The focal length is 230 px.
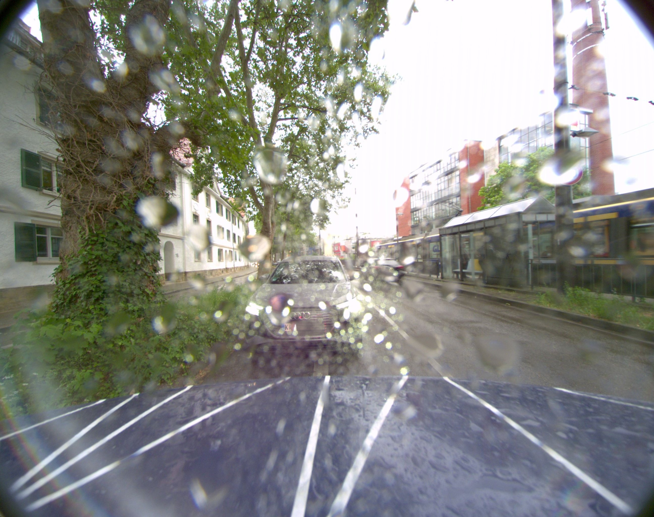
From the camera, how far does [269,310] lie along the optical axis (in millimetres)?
3308

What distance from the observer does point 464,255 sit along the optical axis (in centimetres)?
1115

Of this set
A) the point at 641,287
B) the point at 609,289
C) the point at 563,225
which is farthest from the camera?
the point at 563,225

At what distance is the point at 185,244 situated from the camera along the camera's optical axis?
20.0 metres

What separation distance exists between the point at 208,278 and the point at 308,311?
24179mm

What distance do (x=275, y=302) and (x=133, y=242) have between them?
6.95 ft

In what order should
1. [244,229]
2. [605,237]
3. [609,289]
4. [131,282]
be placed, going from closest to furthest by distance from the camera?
[131,282] → [609,289] → [605,237] → [244,229]

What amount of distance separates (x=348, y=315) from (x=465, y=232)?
899cm

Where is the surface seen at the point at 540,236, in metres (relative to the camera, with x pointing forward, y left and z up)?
(7.76, -7.17, 0.84)

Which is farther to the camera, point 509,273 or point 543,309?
point 509,273

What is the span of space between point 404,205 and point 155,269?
49658 mm

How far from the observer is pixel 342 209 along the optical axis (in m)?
18.5

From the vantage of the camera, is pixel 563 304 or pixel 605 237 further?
pixel 605 237

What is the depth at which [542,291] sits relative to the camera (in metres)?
7.55

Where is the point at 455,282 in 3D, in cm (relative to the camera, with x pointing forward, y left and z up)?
(1115, -616, -102)

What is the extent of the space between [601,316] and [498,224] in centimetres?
456

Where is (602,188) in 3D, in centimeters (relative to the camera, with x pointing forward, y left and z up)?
(2816, -3357, 893)

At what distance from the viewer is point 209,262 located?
82.5 feet

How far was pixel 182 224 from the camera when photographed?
1993 cm

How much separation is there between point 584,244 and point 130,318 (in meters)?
12.7

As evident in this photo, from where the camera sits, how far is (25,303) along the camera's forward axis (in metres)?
8.97

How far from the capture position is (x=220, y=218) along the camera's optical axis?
29585 mm

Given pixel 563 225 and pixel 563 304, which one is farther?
pixel 563 225
